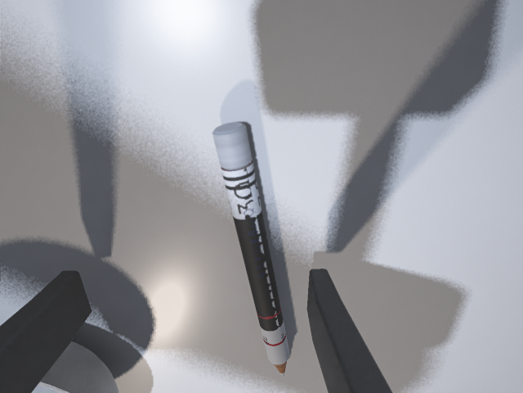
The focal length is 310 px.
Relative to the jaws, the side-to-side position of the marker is 23 mm to the right.
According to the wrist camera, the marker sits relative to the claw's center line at 24 mm up.
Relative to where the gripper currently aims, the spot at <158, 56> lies 6 mm to the left and 86 mm up.
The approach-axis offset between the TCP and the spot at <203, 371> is 18 mm.
